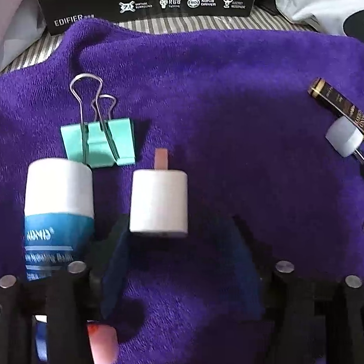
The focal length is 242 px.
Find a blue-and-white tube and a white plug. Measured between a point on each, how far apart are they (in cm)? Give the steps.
Blue-and-white tube: pixel (58, 205), depth: about 9.6 cm
White plug: pixel (159, 201), depth: about 10.7 cm
Gap in the image plane: about 4.4 cm
Depth gap = 10.7 - 9.6 = 1.1 cm
Straight-line distance = sqrt(gap in the image plane^2 + depth gap^2) = sqrt(4.4^2 + 1.1^2) = 4.5 cm
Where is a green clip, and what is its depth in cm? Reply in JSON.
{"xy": [98, 142], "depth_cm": 13.0}
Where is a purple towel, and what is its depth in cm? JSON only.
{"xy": [224, 91], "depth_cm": 16.8}
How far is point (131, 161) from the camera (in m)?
0.14
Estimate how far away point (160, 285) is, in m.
0.12
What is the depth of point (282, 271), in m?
0.07
